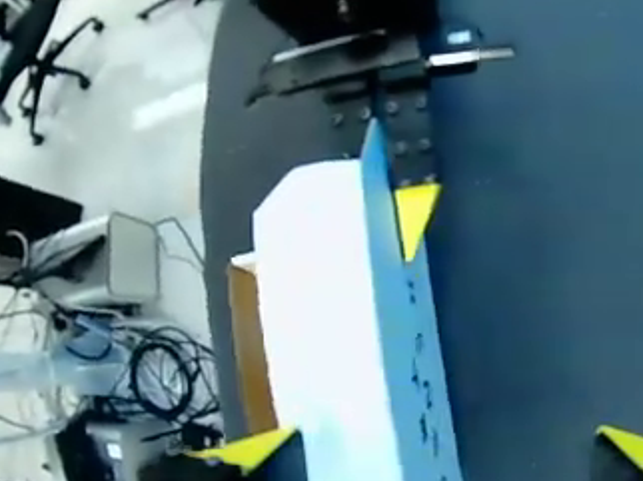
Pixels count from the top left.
Please determine whether pixel 618,134 is closer to the camera than pixel 374,370. (Y/N)
N
Estimate how far from the lens pixel 100,166 is. Tell me briefly.
I'd say 1.52 meters.
distance from camera to pixel 626,336? Tell me briefly.
I'd estimate 0.25 meters.
If you measured from the camera, would pixel 292,442 or pixel 142,300 be closer? Tell me briefly.
Should be pixel 292,442.
Give me the depth of pixel 448,106. Tell me briefly.
Depth: 0.33 meters.
